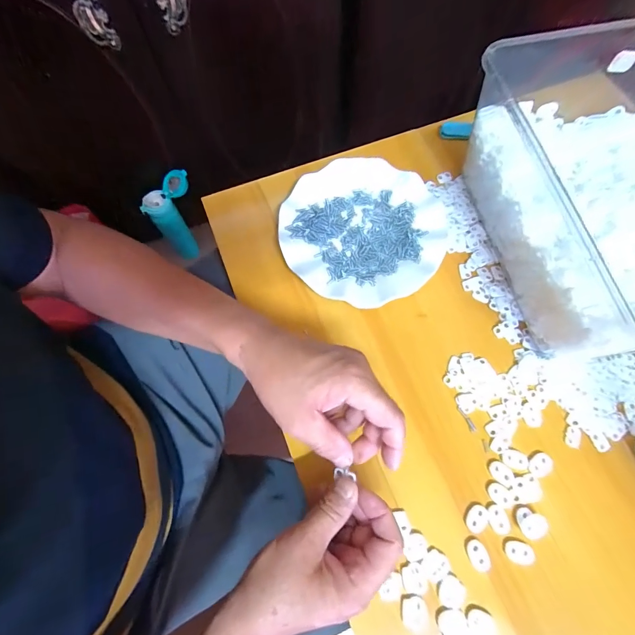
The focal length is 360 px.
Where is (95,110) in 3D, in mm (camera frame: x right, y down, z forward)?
(-427, -400, 690)

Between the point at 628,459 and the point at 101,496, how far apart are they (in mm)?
460

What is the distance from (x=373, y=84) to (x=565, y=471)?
2.806ft

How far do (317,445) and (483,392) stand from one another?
18.9cm

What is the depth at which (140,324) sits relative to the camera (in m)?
0.32

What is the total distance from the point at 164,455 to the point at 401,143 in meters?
0.49

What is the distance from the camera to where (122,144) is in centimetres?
76.4

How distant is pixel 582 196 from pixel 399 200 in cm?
18.1

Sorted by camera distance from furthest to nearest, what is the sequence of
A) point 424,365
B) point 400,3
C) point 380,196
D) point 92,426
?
point 400,3, point 380,196, point 424,365, point 92,426

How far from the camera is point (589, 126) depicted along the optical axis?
41.6cm

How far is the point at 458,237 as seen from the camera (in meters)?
0.42

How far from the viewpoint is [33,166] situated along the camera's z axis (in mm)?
745

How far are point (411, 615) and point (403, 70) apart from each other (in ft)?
3.21

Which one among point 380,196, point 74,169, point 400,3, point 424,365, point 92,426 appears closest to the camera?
point 92,426

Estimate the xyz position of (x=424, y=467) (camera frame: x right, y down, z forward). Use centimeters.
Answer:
(10.1, 14.1, 34.2)

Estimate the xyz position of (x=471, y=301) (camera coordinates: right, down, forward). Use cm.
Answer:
(16.9, -1.8, 39.8)

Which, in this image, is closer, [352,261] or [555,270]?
[555,270]

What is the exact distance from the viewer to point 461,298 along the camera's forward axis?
40.0 cm

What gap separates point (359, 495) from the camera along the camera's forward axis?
0.918 feet

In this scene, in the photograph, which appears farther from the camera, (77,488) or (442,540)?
(442,540)

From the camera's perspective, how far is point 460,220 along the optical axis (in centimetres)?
42.4

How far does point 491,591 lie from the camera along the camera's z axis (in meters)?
0.30
